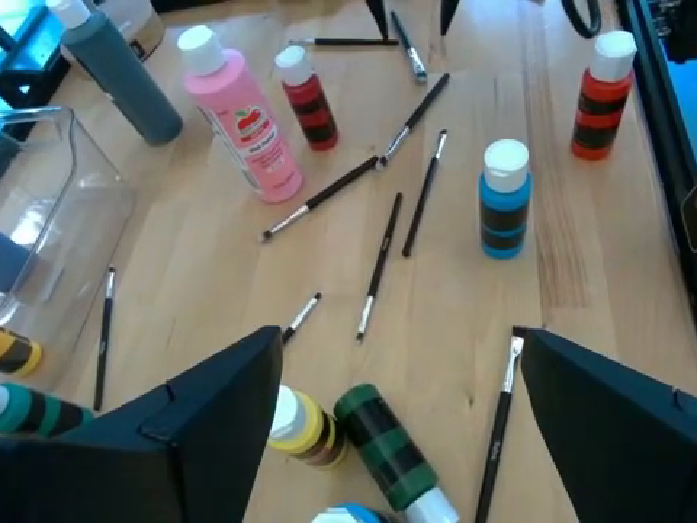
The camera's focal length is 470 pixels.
The camera depth at point [556, 384] is 89 millimetres.
The 3D distance between point [545, 284] and the toppled green-banded paint bottle at [389, 452] comes to 170 millimetres.
Along the camera's viewing axis, the toppled green-banded paint bottle at [389, 452] is 284 millimetres out.
Comparing point [463, 83] with point [198, 352], the object at greater depth is point [463, 83].
